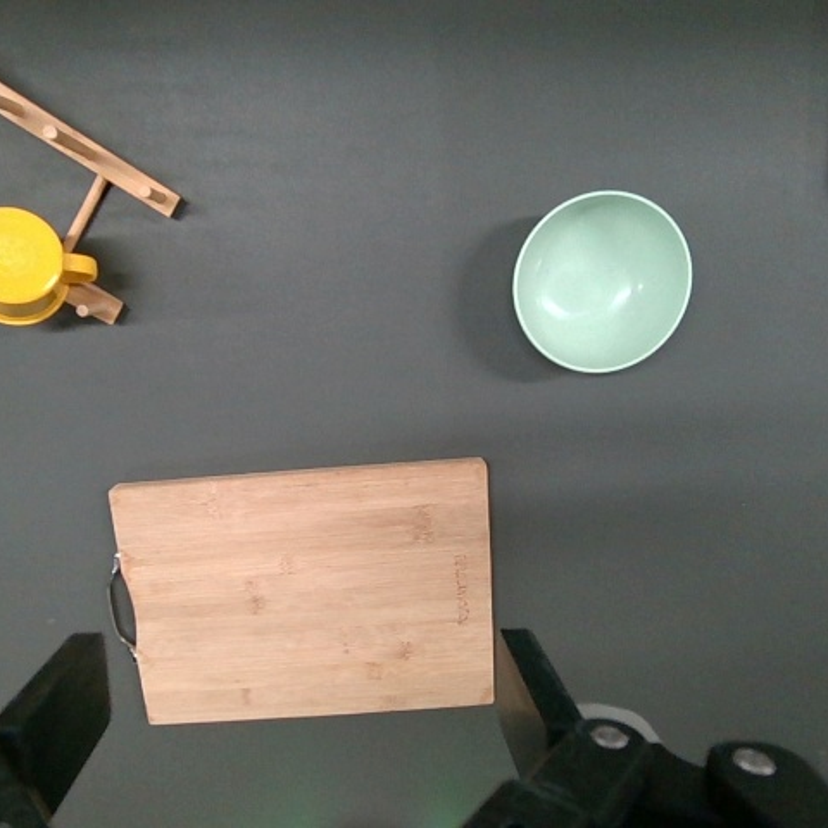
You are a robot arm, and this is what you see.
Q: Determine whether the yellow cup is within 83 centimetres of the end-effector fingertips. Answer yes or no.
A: yes
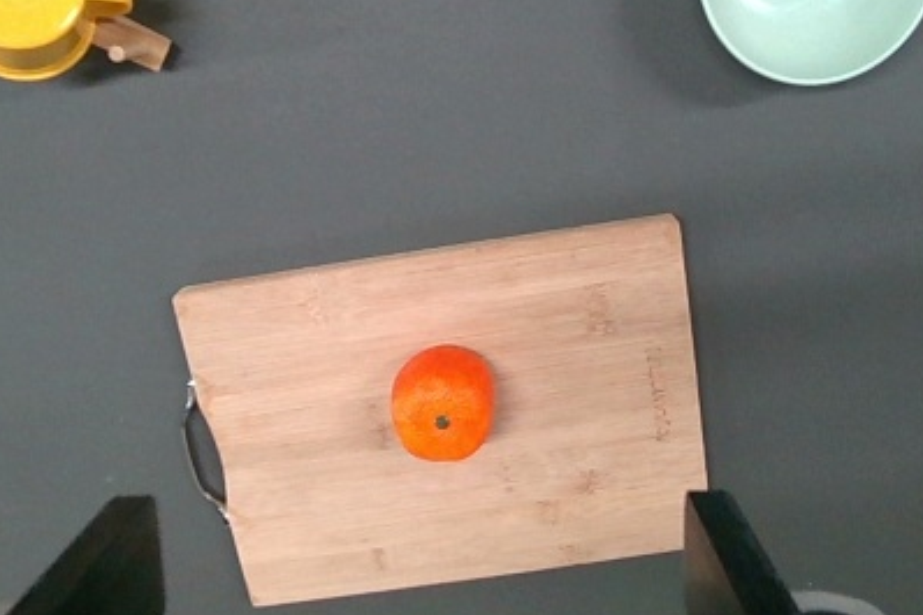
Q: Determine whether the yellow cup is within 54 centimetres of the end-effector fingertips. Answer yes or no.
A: yes
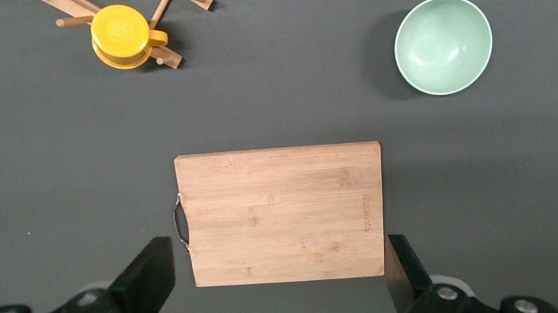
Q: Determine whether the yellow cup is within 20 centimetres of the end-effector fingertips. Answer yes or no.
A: no
